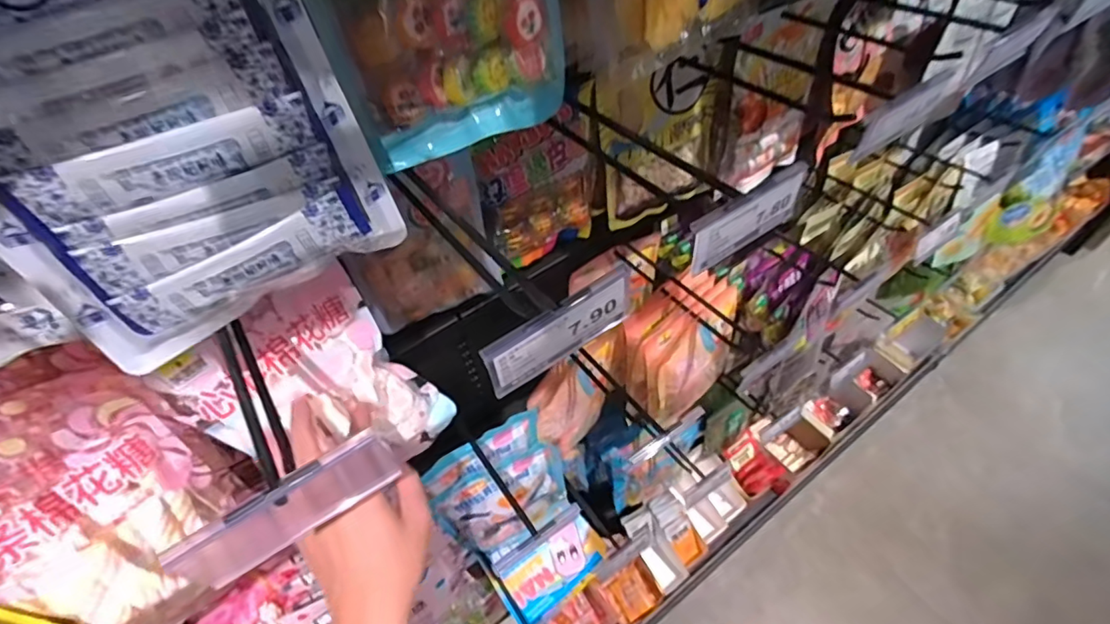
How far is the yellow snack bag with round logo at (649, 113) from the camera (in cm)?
66.6
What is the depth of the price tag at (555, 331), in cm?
31.1
